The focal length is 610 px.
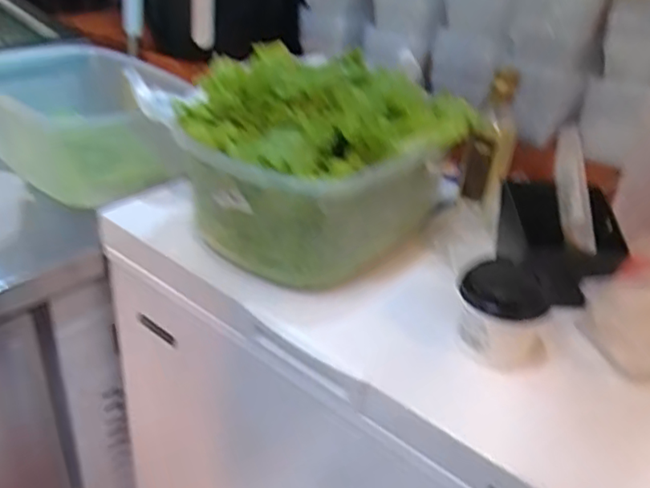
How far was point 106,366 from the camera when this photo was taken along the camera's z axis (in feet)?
3.030

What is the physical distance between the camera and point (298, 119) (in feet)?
2.105

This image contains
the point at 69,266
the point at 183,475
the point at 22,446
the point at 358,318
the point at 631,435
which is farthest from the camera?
the point at 183,475

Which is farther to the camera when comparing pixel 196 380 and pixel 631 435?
pixel 196 380

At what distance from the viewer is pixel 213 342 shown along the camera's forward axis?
3.059 feet

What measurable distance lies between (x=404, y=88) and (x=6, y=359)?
0.630m

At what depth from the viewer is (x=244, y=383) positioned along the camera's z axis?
995 mm

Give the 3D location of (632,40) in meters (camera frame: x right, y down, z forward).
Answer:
(0.426, -0.281, 0.838)

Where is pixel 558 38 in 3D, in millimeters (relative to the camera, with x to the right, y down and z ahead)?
(334, -295, 869)

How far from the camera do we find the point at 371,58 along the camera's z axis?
106.7 centimetres

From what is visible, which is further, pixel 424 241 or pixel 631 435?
pixel 424 241

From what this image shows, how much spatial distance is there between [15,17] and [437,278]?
998 mm

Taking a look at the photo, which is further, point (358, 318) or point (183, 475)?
point (183, 475)

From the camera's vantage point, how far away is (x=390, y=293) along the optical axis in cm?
69.7

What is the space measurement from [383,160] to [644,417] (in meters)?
0.345

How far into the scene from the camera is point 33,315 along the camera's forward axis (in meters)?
0.772

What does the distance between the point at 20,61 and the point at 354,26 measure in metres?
0.589

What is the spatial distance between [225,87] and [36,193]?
1.187ft

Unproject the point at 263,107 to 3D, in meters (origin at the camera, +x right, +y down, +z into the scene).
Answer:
(-0.064, -0.143, 0.631)

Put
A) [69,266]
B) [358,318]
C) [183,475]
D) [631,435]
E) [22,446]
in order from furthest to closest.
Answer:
1. [183,475]
2. [22,446]
3. [69,266]
4. [358,318]
5. [631,435]

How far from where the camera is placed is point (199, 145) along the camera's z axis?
0.646 meters

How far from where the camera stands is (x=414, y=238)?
0.780 metres

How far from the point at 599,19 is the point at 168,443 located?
0.946 metres
